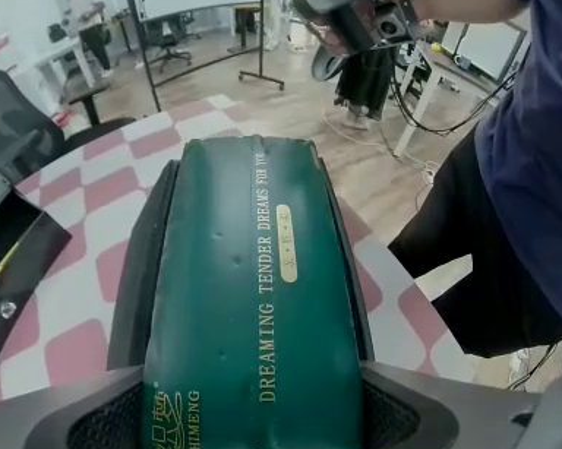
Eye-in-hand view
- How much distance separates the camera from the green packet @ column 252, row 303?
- 7.7 cm
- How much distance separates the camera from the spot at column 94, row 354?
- 13.9 cm
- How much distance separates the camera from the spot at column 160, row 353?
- 6.1 cm
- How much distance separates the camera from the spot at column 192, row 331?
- 6.8 cm
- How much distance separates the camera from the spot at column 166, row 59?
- 231.0 cm
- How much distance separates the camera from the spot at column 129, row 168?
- 28.0 cm
